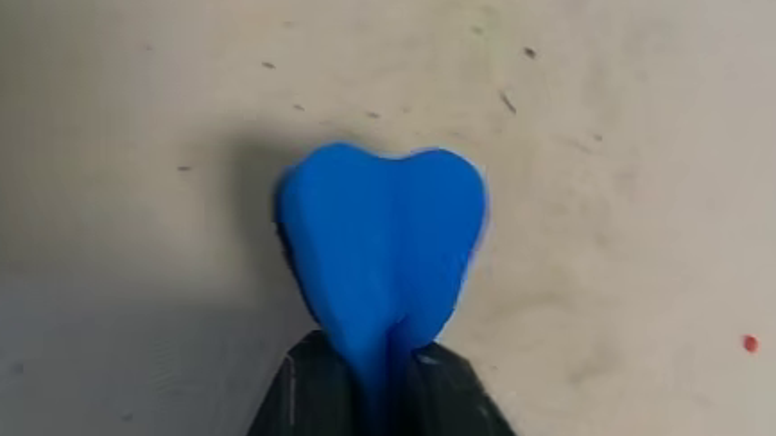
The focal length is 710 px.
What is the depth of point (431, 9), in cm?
12.0
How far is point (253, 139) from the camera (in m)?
0.116
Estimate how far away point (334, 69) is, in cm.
11.7
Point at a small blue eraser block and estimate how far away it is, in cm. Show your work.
Position in the image: (382, 244)
Endpoints: (311, 310), (485, 220)
Apparent span = √((485 − 311)² + (310 − 220)²) = 196 px
True span ≈ 3.3 cm
Distance = focal length × true span / apparent span = 710 × 3.3 / 196 = 12.0 cm
